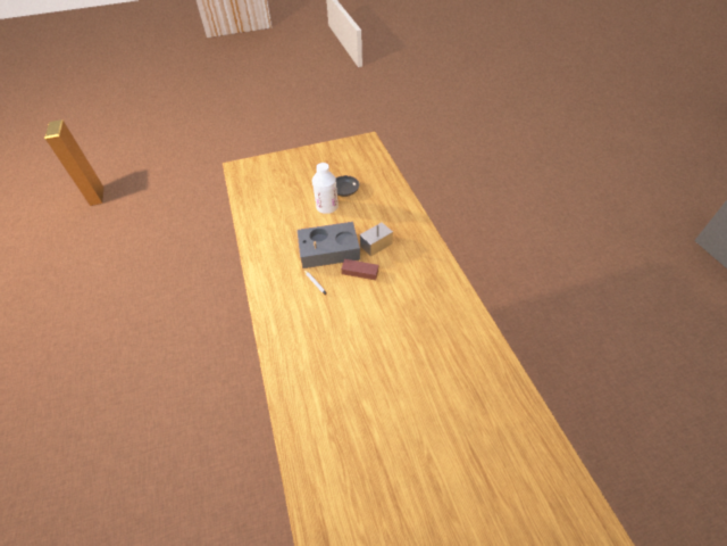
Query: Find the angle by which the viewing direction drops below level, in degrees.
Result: Approximately 50°
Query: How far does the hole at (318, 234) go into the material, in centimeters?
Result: Approximately 2 cm
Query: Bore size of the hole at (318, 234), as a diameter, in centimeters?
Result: Approximately 5 cm
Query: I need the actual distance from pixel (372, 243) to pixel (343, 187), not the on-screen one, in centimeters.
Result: Approximately 28 cm
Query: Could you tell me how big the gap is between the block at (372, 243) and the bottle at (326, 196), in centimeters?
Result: Approximately 15 cm
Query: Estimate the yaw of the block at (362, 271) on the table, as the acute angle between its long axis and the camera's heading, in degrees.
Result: Approximately 74°
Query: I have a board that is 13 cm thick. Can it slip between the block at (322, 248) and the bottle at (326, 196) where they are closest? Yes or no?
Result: No
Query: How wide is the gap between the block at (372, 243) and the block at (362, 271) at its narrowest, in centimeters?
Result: Approximately 4 cm
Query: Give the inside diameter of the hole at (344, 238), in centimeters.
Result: Approximately 5 cm
